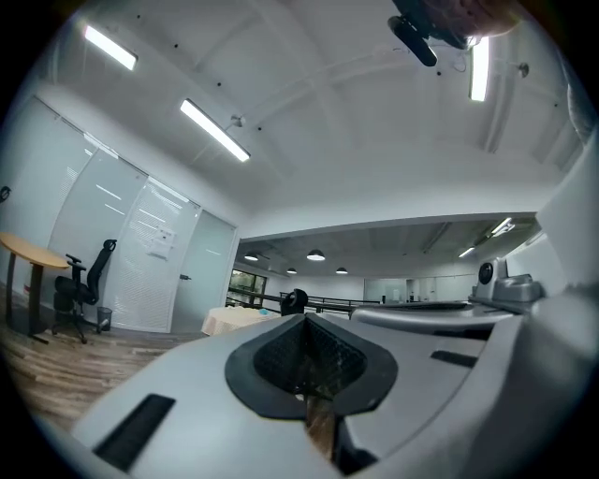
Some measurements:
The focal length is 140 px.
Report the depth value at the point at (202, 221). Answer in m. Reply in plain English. The point at (202, 221) sits about 2.43 m away.
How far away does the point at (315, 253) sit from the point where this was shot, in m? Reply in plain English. 4.02 m, roughly.
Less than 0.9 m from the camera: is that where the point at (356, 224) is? no
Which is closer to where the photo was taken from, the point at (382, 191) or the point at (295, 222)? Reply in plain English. That would be the point at (382, 191).
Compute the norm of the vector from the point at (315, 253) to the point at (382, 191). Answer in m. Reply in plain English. Roughly 2.47 m.
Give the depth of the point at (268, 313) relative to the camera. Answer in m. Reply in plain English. Depth: 1.73 m.
